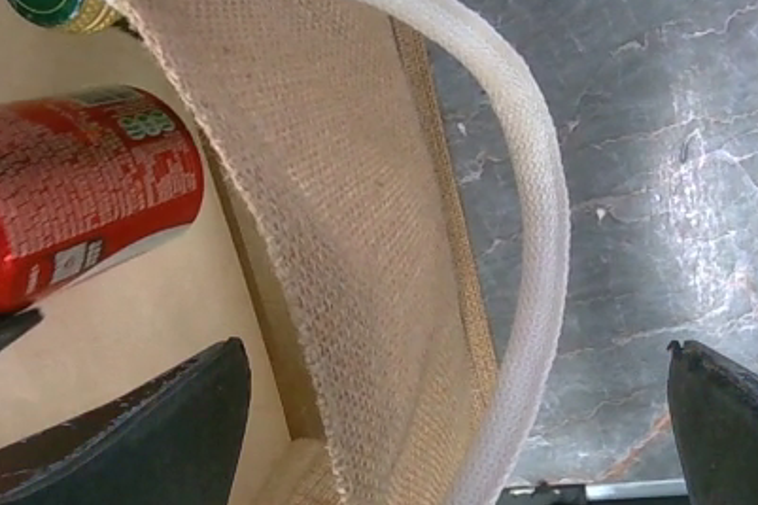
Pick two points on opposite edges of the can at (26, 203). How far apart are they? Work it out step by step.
Actual size: about 6.4 cm
Opposite edges: (13, 103), (39, 300)
Size in pixels = sqrt((39 - 13)^2 + (300 - 103)^2) = 199 px
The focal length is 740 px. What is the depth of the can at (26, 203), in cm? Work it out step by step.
Distance from the camera = focal length * actual size / size in pixels = 740 * 6.4 / 199 = 23.8 cm
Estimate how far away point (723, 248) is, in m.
0.354
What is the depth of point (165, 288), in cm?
35.3
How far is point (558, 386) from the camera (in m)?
0.393
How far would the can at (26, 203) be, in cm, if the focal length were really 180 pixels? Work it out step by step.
Distance from the camera = focal length * actual size / size in pixels = 180 * 6.4 / 199 = 5.8 cm
